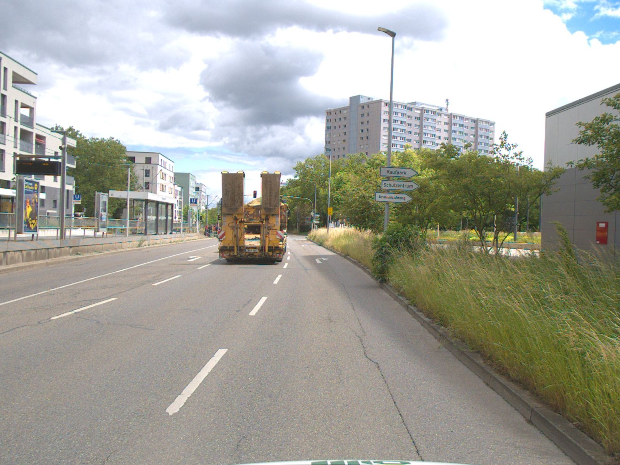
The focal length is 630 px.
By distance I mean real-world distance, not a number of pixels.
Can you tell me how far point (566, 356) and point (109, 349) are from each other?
552cm

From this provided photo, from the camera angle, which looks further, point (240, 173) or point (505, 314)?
point (240, 173)

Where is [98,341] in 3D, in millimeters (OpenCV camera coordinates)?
(-2841, 1400, 8491)

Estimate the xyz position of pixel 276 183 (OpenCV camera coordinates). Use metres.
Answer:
(-1.31, -1.82, 24.14)

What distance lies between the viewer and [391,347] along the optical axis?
824 centimetres

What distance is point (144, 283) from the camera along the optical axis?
16.5 m

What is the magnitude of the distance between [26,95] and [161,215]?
39.4m

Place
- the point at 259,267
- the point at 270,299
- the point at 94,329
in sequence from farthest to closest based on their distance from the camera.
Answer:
the point at 259,267 > the point at 270,299 > the point at 94,329

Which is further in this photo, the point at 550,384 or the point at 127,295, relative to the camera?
the point at 127,295

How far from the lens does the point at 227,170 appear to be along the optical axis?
2438 centimetres

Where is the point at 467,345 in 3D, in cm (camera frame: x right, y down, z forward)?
(197, 135, 778)

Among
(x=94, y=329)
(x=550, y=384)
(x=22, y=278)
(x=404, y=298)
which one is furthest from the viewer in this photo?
(x=22, y=278)

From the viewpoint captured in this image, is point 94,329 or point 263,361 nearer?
point 263,361

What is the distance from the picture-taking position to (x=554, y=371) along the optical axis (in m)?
4.97

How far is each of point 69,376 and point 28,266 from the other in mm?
15925

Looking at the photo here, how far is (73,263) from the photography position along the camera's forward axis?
2462cm

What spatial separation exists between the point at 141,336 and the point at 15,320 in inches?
104

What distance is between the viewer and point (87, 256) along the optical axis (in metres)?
27.1

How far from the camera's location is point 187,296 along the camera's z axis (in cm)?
1394

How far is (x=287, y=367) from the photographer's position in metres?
7.01

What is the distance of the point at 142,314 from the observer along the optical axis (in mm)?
11143

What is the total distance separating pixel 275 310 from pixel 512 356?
6.29 meters

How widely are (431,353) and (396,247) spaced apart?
827 centimetres
